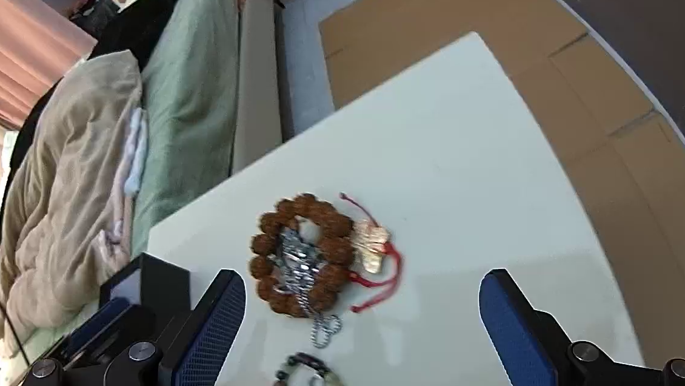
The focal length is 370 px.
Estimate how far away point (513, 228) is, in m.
0.200
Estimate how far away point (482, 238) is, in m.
0.209
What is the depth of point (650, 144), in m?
0.532
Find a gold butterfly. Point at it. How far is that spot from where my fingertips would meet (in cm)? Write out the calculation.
Where the fingertips would meet: pixel (361, 280), depth ≈ 12.9 cm
Gold butterfly: pixel (371, 237), depth ≈ 24.9 cm
Ahead = object depth - fingertip depth = 24.9 - 12.9 = 12.0 cm
Right of the fingertips ≈ 0.8 cm
Down from the fingertips ≈ 0.4 cm
Straight-line distance = sqrt(ahead^2 + right^2 + down^2) = sqrt(12.0^2 + 0.8^2 + 0.4^2) = 12.0 cm
